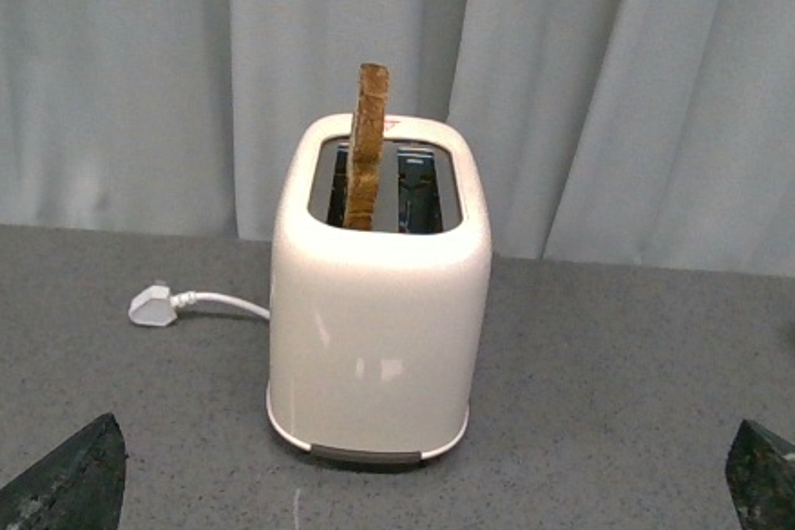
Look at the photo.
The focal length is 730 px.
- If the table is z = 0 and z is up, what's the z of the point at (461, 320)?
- 12.1 centimetres
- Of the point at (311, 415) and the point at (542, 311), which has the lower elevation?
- The point at (542, 311)
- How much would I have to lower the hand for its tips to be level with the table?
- 28.1 centimetres
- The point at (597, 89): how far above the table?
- 17.6 centimetres
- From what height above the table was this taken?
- 35.3 centimetres
